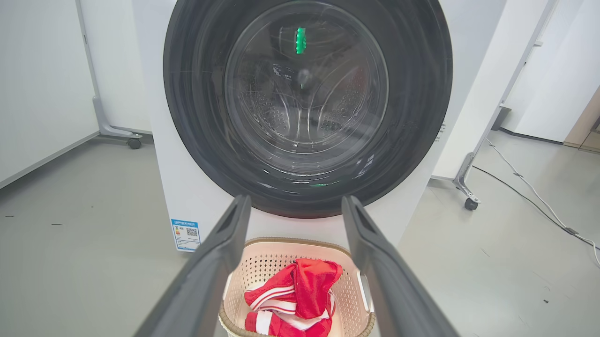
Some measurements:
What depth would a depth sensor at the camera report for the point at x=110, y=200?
About 76.4 cm from the camera.

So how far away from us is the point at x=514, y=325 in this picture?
57.8 cm.

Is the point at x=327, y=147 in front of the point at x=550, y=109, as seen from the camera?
Yes.

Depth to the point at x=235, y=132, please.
Its depth is about 44.7 cm.

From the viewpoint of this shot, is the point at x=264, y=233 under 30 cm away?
No.

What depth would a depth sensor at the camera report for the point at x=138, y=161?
It's roughly 100.3 cm from the lens.

